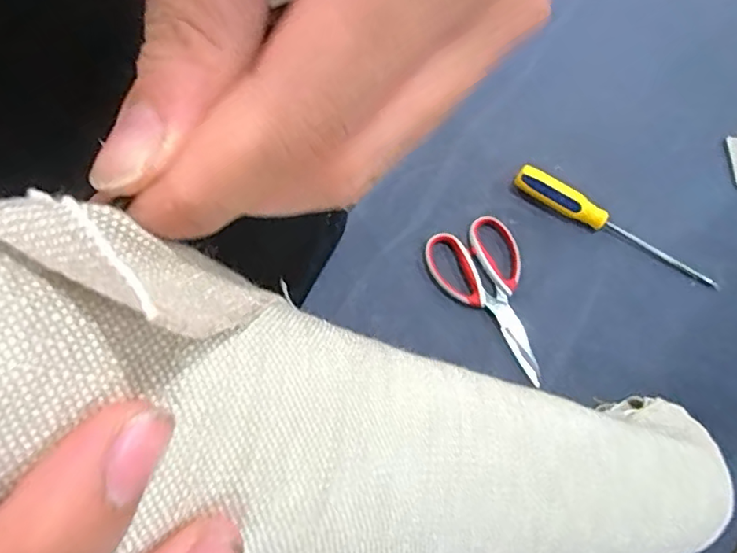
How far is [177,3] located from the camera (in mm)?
106

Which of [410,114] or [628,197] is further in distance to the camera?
[628,197]

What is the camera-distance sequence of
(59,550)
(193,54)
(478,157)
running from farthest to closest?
(478,157), (193,54), (59,550)

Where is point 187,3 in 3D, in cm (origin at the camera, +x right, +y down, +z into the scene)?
(-3.4, -5.2, 10.6)

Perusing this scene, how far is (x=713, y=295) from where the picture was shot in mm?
656

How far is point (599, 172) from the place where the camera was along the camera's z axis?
2.362 feet

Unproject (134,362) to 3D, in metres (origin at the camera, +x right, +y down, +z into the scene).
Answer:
(-0.040, 0.014, 0.101)

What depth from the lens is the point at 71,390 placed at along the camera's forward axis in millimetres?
94

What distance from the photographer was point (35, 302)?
0.303 ft

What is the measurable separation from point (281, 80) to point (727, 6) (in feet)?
3.365

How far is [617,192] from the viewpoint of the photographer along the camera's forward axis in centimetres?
70.2

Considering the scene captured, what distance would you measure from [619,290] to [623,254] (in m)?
0.043

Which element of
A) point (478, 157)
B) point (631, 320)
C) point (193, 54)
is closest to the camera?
point (193, 54)

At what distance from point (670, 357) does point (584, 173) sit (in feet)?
0.768

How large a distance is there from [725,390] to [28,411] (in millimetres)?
689

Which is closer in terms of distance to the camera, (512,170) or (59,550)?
(59,550)

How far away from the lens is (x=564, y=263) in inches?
26.54

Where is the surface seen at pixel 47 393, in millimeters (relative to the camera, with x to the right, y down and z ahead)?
(-50, 18, 92)

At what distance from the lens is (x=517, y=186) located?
68.7 centimetres

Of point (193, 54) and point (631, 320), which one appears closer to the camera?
point (193, 54)

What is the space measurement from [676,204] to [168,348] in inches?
28.95

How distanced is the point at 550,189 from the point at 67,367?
64.4 cm

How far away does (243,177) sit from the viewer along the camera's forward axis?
3.91 inches
